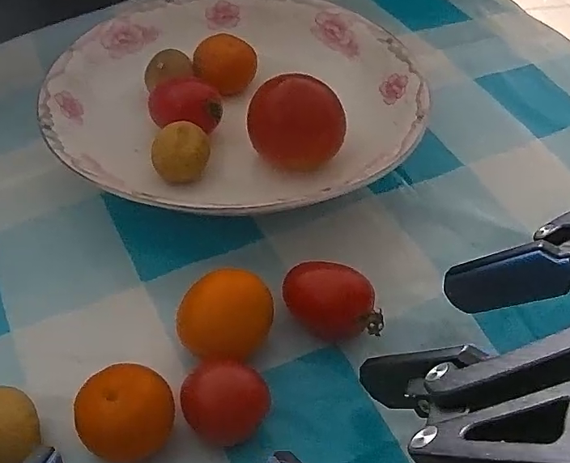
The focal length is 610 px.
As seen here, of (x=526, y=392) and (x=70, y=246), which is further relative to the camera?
(x=70, y=246)

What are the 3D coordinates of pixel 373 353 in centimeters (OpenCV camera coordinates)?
(3.3, 4.4, 22.0)

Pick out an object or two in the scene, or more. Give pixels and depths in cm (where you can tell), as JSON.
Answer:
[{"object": "white floral plate", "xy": [348, 182]}, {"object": "oval orange fruit", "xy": [223, 313], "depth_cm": 19.8}, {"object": "yellow-green fruit", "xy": [0, 428], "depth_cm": 16.7}, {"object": "round red tomato", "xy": [223, 401], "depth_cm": 18.2}, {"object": "oblong red tomato", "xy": [329, 299], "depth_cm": 21.0}, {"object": "round orange fruit", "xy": [123, 413], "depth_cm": 17.3}]

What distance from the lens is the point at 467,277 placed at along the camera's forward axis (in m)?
0.201

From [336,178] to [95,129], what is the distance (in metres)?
0.115

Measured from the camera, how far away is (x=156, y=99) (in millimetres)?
270

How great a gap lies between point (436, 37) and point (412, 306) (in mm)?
213

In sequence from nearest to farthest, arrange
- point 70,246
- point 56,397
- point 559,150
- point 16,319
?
point 56,397 → point 16,319 → point 70,246 → point 559,150

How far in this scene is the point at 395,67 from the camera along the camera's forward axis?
0.298 m

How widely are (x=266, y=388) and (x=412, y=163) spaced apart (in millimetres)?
147

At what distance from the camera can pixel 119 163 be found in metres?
0.264

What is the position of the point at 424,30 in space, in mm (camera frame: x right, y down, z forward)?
(95, -133, 378)

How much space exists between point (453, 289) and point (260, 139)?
0.102m

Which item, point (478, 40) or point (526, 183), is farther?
point (478, 40)

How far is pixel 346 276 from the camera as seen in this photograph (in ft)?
0.705

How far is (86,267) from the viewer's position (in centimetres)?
23.9

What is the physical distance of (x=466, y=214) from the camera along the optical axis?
27.1cm

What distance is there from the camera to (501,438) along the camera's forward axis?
113mm
